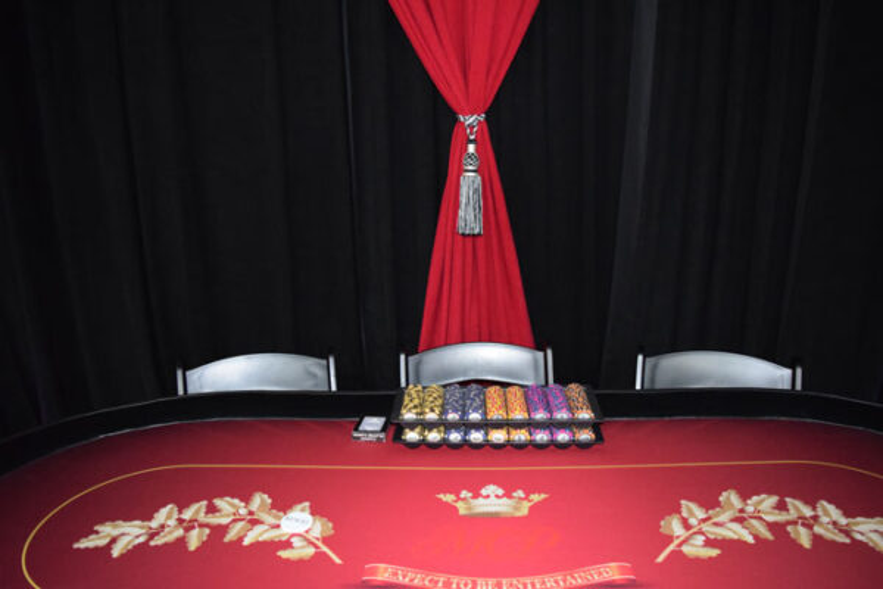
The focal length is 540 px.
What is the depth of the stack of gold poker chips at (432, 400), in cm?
134.6
